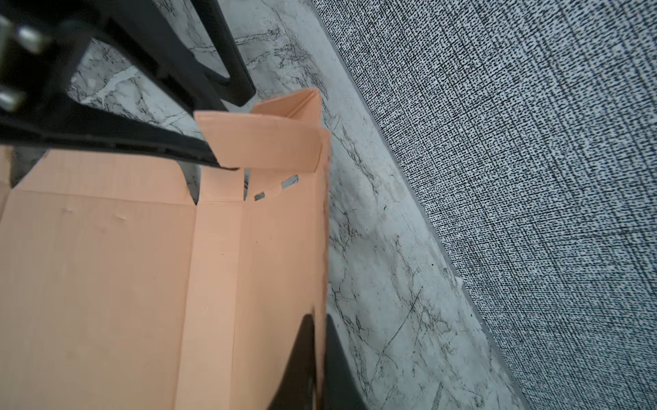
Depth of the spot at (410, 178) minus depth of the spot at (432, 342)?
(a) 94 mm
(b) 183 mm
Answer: (a)
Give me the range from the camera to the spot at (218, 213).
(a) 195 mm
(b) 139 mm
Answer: (a)
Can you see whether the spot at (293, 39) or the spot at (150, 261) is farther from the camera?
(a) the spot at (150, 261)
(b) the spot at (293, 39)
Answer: (b)
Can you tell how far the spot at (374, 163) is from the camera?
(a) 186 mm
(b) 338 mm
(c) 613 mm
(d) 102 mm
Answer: (b)
